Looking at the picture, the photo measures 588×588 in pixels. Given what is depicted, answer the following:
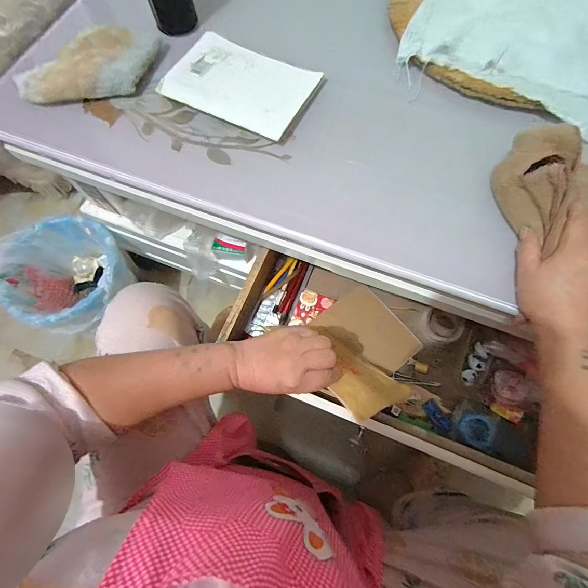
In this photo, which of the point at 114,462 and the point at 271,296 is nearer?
the point at 114,462

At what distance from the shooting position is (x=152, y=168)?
48.3cm

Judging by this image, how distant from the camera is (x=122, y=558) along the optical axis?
0.612ft

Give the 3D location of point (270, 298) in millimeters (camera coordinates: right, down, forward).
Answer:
(-39, 8, 547)

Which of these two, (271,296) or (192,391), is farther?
(271,296)

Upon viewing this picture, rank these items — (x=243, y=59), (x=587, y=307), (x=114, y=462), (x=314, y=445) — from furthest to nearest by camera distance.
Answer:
(x=314, y=445) → (x=243, y=59) → (x=114, y=462) → (x=587, y=307)

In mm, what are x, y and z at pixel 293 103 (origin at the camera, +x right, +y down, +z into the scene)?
(0, -257, 433)

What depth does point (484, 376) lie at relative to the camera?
1.636 ft

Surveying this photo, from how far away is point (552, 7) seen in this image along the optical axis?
0.455 meters

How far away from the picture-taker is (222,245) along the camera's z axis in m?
0.603

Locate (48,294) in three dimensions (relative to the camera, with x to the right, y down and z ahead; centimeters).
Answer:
(-57.5, 0.1, 75.3)

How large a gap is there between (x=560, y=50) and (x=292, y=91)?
0.359 m

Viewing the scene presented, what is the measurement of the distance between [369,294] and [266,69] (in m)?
0.376

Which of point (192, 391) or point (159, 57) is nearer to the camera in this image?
point (192, 391)

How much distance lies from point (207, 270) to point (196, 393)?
0.351 meters

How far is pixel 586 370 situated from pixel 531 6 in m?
0.512

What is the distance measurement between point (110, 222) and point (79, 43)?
0.322 m

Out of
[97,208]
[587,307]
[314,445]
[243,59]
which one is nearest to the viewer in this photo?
[587,307]

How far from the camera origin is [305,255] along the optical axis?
22.53 inches

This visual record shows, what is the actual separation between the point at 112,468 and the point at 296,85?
0.541m

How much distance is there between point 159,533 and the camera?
0.207 meters

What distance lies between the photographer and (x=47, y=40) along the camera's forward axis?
0.477 m

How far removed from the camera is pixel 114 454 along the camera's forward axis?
1.244ft
